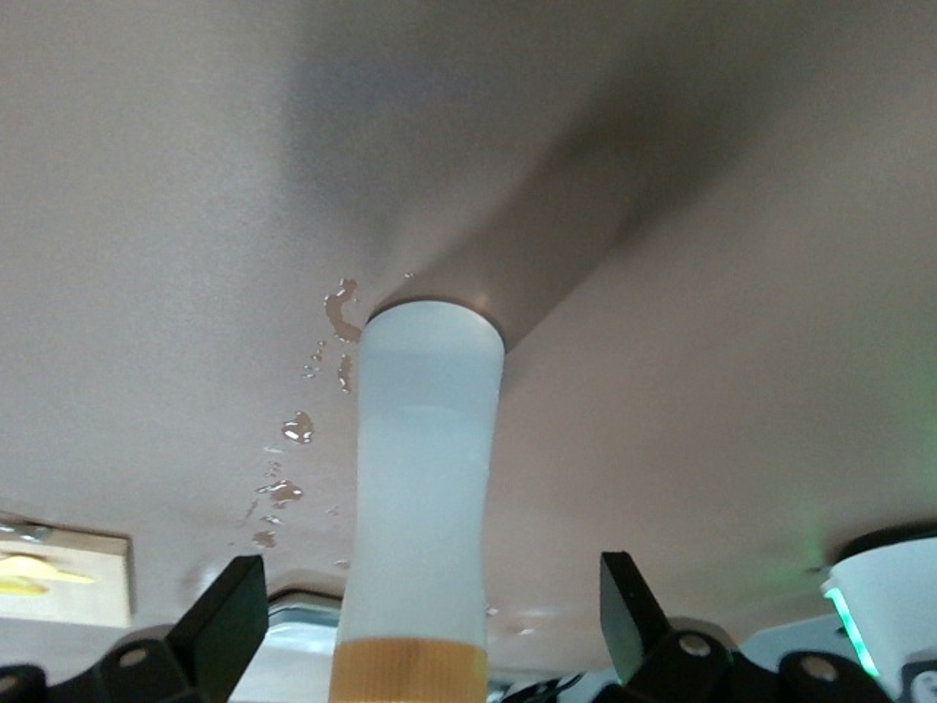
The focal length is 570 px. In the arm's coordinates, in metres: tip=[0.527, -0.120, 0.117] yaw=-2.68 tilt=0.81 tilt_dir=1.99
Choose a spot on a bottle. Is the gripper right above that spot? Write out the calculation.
Bottle: pixel (422, 500)
Where the gripper would land: (455, 259)
Offset right in the image ≈ -0.009 m
Offset up in the image ≈ -0.034 m
Image right, in the arm's axes = (cos(yaw), sin(yaw)) = (cos(-2.68), sin(-2.68)) = (-0.895, -0.445)
Image up, in the arm's axes = (-sin(yaw), cos(yaw)) = (0.445, -0.895)
Move = offset right × image right + offset up × image up = -0.009 × (-0.895, -0.445) + (-0.034) × (0.445, -0.895) = (-0.007, 0.034) m
Target = tip + move = (0.527, -0.120) + (-0.007, 0.034) = (0.520, -0.086) m
Length of the move = √((-0.007)² + 0.034²) = 0.035 m
Lined up (within 0.02 m)? 0.035 ≥ 0.02, so no
